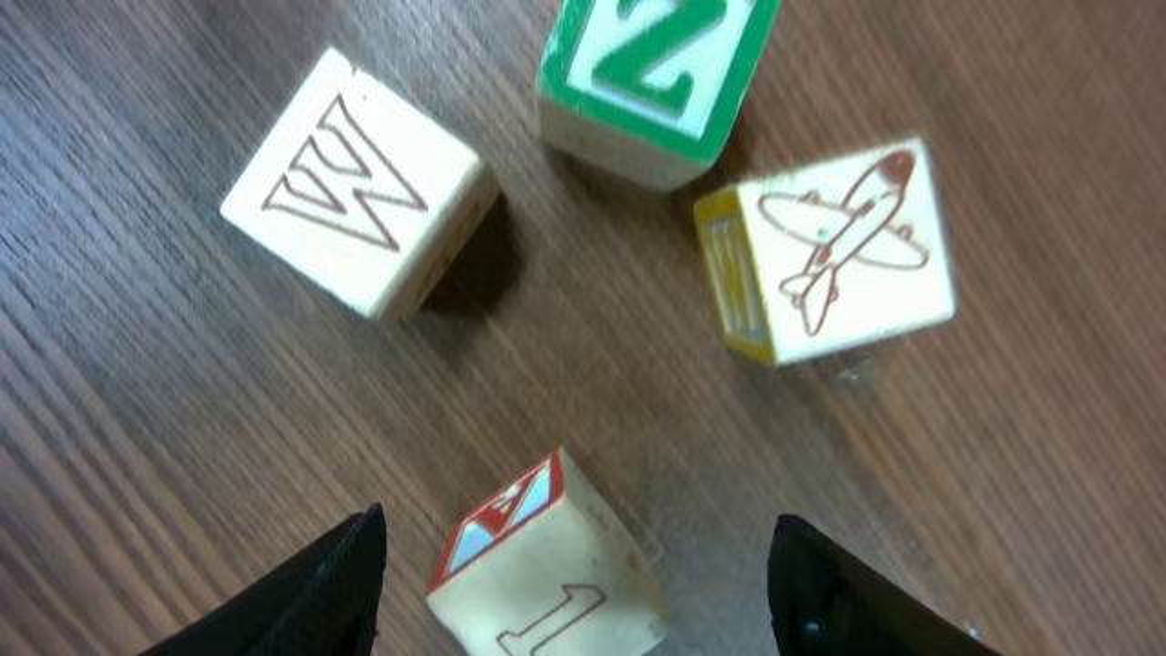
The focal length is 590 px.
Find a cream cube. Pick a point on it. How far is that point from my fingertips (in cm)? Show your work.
Where the fingertips would meet: at (576, 543), depth: about 9.5 cm
Cream cube: at (361, 197), depth: about 8.8 cm
Ahead = object depth - fingertip depth = 8.8 - 9.5 = -0.7 cm
Right of the fingertips: about -3.2 cm
Down from the fingertips: about -5.4 cm
Straight-line distance = sqrt(ahead^2 + right^2 + down^2) = sqrt((-0.7)^2 + (-3.2)^2 + (-5.4)^2) = 6.3 cm
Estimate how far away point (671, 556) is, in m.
0.13
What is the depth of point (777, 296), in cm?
9.2
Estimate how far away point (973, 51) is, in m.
0.12
